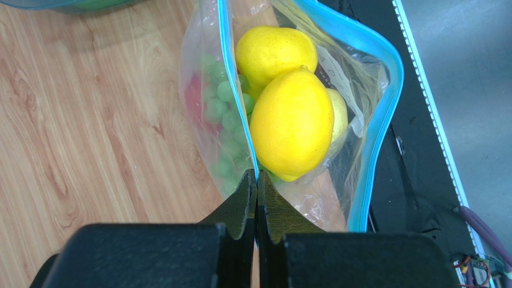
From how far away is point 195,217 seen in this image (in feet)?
1.179

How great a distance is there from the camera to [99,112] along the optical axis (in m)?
0.357

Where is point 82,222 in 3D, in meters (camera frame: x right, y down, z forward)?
(-0.247, 0.106, 0.359)

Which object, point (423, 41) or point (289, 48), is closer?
point (289, 48)

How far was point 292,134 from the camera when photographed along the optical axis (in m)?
0.188

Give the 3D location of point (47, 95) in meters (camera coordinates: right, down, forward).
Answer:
(-0.295, -0.070, 0.356)

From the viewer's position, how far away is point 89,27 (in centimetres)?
35.5

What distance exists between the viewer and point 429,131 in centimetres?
35.5

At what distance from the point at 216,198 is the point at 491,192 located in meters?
0.382

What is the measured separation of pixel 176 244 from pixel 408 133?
388 mm

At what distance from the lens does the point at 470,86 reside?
355 mm

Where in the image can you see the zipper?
(385, 108)

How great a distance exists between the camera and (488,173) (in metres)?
0.357

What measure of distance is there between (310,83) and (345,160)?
0.191 meters

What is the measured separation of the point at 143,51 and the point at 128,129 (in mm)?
109

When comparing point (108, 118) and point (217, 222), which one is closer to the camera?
point (217, 222)

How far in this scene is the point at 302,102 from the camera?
0.190 m

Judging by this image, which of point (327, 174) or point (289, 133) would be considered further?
point (327, 174)
